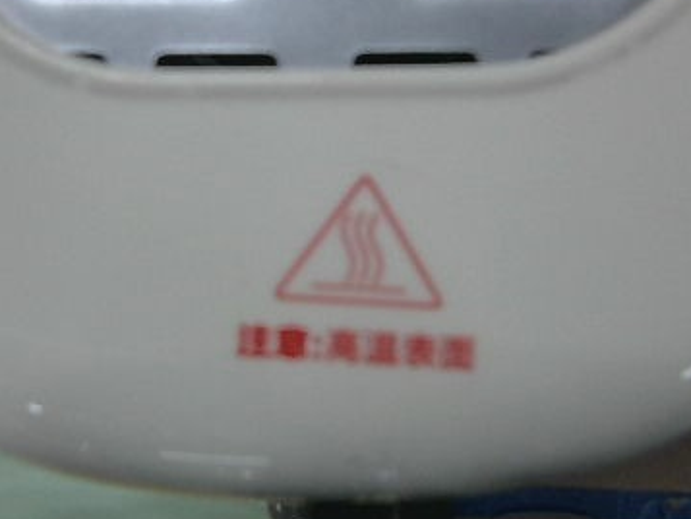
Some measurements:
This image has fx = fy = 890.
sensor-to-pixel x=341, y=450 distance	10cm
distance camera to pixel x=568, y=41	10cm
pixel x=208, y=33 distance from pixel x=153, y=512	19cm
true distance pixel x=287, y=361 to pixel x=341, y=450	1cm
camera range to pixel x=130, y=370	10cm
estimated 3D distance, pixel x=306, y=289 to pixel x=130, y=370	2cm
